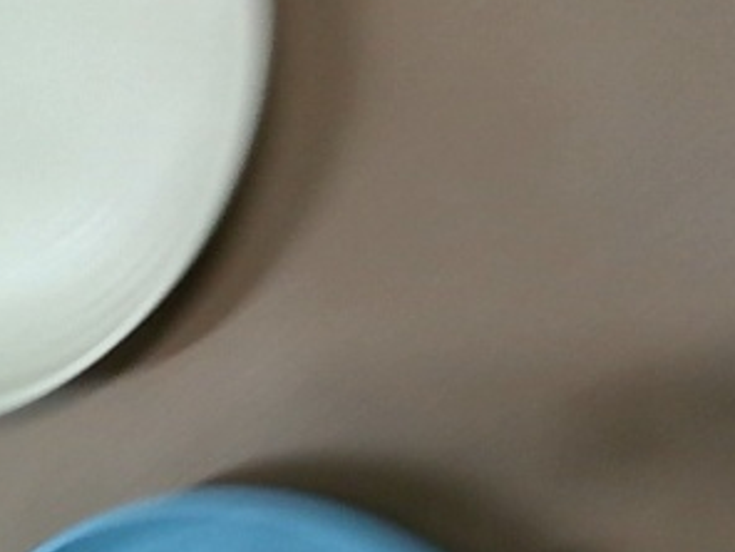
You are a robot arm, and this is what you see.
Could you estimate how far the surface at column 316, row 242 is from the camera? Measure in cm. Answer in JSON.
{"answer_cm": 25.6}

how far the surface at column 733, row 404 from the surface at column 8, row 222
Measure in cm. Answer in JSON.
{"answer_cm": 20.6}

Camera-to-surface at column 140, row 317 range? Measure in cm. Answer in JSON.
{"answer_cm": 25.4}

